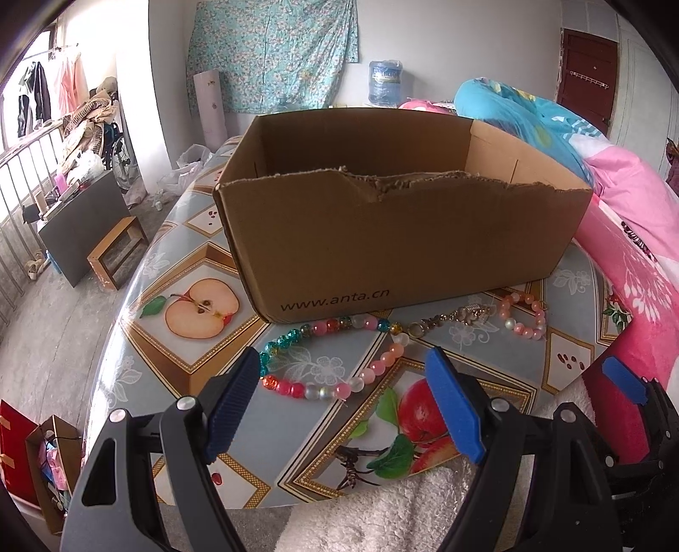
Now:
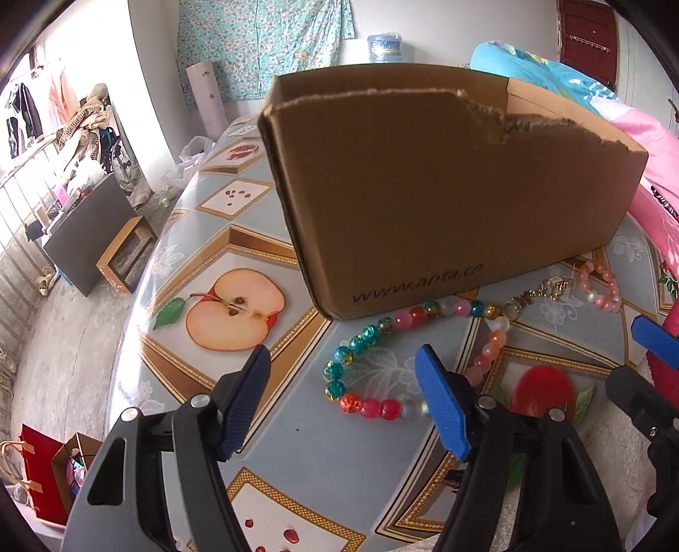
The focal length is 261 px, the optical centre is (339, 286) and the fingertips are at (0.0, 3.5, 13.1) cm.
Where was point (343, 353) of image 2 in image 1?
[271, 346]
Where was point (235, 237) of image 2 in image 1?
[210, 253]
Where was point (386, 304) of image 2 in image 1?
[310, 314]
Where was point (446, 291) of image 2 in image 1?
[362, 309]
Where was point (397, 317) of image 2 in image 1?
[315, 325]
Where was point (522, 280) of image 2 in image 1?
[438, 305]
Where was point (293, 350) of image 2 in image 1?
[239, 342]
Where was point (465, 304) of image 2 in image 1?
[373, 320]
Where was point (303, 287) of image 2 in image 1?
[247, 298]
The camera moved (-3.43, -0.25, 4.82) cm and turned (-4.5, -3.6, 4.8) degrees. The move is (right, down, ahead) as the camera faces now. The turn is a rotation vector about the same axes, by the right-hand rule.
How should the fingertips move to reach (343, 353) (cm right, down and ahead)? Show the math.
Match in image 1: (271, 346)
Lens distortion: small
Without the rotation = (271, 346) rotated by (4.5, 3.6, -4.8) degrees = (293, 329)
Disparity in x = 293 − 343 = -50 px
Pixels from centre = 293 − 339 = -46 px
Depth = (focal length × move right − pixels from centre × move ahead) ÷ disparity = (261 × (-3.43) − (-46) × 4.82) ÷ (-50) = (-895.23 − (-221.72)) ÷ (-50) = -673.51 ÷ (-50) = 13.5 cm
Right of the camera = (x − centre x) × depth ÷ focal length = (343 − 339) × 13.5 ÷ 261 = 0.2 cm
Down from the camera = (y − centre y) × depth ÷ focal length = (353 − 286) × 13.5 ÷ 261 = 3.5 cm
Offset = (right, down, depth) − fingertips = (0.2, 3.5, 13.5) − (0.0, 3.5, 13.1) = (0.2, 0.0, 0.4) cm
Would the fingertips close on that exact spot? yes
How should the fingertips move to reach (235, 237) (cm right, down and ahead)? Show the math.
Match in image 1: (210, 253)
Lens distortion: too large to triangulate
Estimated depth ≈ 20.2 cm
Right of the camera ≈ -8.7 cm
Down from the camera ≈ -4.0 cm
Offset = (right, down, depth) − fingertips = (-8.7, -4.0, 20.2) − (0.0, 3.5, 13.1) = (-8.7, -7.5, 7.1) cm
Would the fingertips close on that exact spot? no
